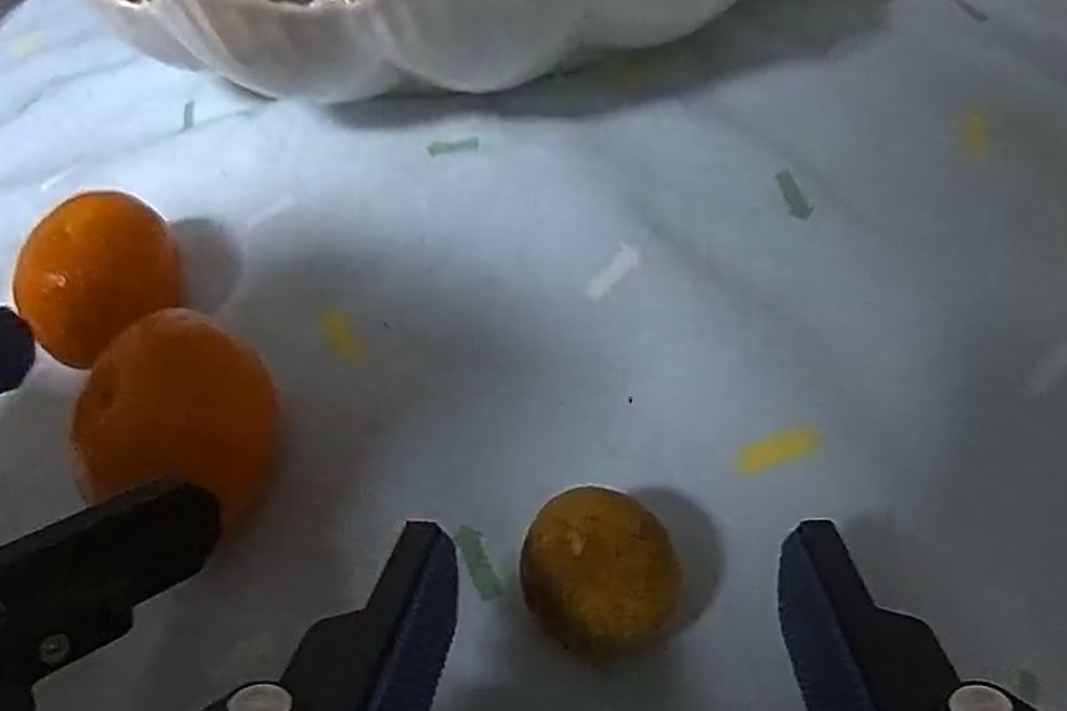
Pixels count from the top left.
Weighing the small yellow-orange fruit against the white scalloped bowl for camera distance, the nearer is the small yellow-orange fruit.
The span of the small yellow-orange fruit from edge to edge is 2.6 cm.
